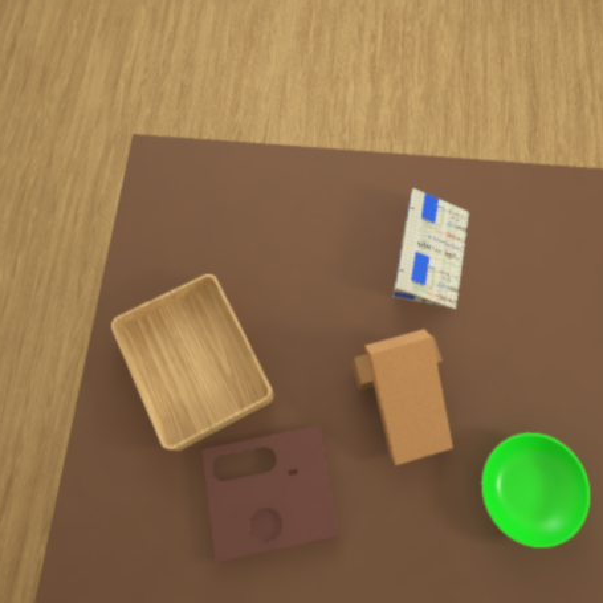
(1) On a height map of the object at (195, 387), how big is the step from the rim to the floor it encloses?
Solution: 3.1 centimetres
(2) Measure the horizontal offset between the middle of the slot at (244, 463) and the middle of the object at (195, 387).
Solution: 13.6 centimetres
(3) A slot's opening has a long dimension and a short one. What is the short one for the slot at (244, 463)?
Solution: 2.9 centimetres
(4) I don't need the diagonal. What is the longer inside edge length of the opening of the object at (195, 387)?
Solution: 16.6 centimetres
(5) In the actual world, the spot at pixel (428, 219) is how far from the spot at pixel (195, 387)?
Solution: 36.1 centimetres
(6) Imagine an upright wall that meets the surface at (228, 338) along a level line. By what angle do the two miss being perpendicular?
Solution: 0 degrees
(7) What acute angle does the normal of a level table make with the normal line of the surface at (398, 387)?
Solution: 33 degrees
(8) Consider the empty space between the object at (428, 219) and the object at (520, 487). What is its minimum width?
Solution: 17.1 centimetres
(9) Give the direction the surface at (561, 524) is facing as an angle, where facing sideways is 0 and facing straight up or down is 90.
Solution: 43 degrees
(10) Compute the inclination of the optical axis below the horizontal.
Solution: 73 degrees
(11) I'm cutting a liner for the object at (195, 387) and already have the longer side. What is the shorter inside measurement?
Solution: 12.9 centimetres
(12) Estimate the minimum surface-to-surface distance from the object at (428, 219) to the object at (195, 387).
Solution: 18.9 centimetres
